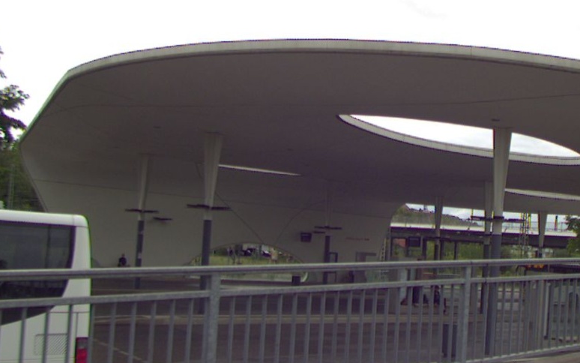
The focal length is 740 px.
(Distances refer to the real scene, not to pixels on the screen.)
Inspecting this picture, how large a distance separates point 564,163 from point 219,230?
25.5 meters

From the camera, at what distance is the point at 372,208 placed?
2365 inches

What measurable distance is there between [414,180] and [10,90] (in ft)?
81.9

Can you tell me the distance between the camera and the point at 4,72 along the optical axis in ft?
75.7

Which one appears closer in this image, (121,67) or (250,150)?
(121,67)

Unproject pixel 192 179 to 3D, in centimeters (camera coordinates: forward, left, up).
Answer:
(5020, 641, 11)

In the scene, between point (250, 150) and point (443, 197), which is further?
point (443, 197)

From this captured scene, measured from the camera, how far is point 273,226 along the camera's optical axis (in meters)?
54.7

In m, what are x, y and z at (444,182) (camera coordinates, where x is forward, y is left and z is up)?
(42.04, -8.92, -0.07)

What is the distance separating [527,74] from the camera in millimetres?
18393

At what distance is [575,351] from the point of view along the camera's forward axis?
24.4 feet

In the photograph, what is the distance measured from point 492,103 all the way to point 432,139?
39.3 feet

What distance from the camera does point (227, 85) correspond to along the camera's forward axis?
835 inches

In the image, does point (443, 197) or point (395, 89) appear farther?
point (443, 197)

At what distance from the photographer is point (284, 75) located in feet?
65.1

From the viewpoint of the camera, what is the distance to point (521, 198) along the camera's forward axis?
172 feet

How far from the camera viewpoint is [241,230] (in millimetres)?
53176

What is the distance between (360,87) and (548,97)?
5065 millimetres

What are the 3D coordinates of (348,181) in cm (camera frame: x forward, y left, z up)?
(4655, -376, -5)

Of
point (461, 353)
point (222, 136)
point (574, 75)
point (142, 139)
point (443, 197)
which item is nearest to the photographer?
point (574, 75)

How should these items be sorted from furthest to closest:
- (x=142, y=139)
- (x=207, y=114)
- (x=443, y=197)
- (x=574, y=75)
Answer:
(x=443, y=197) → (x=142, y=139) → (x=207, y=114) → (x=574, y=75)

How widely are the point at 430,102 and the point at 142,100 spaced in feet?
31.3

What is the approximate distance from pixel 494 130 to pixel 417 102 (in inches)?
146
